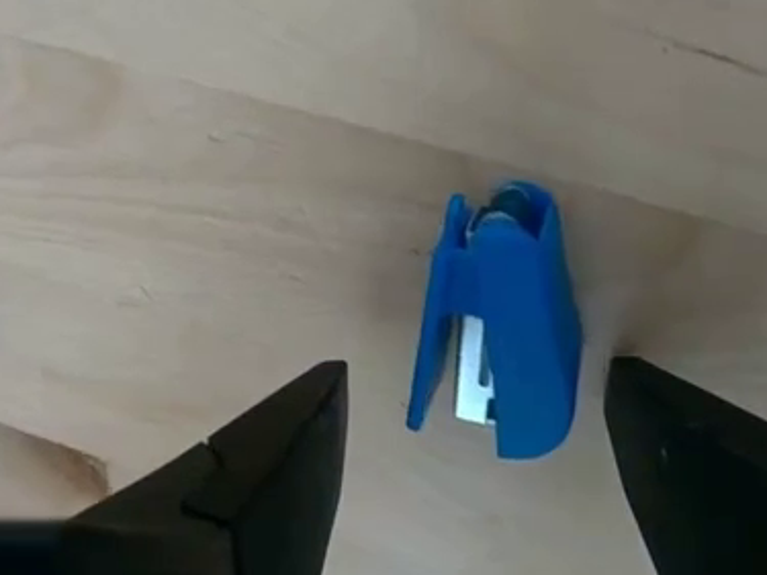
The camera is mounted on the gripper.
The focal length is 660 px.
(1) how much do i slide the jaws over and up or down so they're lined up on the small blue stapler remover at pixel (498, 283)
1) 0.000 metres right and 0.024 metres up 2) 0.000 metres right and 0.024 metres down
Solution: 1
